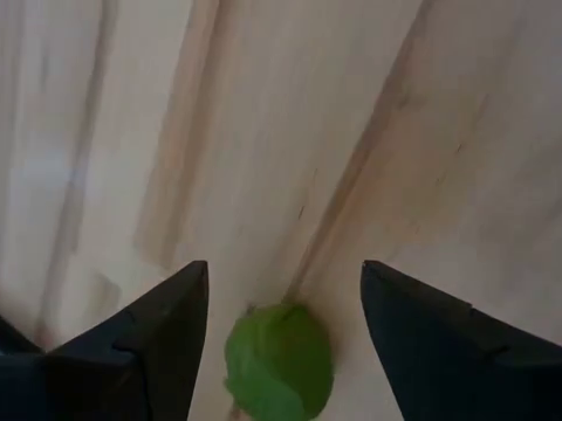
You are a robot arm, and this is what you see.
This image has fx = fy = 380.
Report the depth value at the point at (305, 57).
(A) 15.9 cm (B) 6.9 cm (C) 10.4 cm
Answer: A
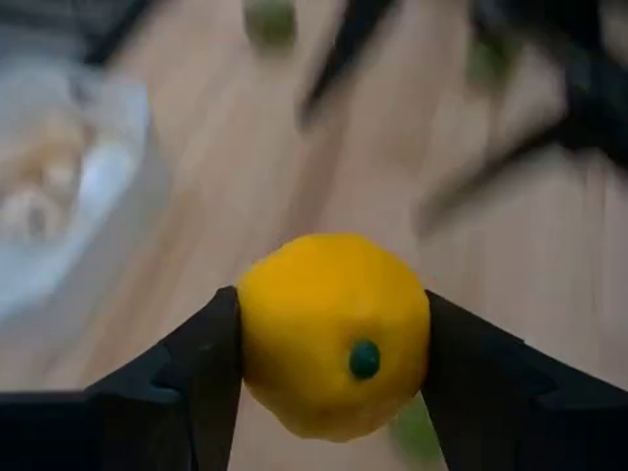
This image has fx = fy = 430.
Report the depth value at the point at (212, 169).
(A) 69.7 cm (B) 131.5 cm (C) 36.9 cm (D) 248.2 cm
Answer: C
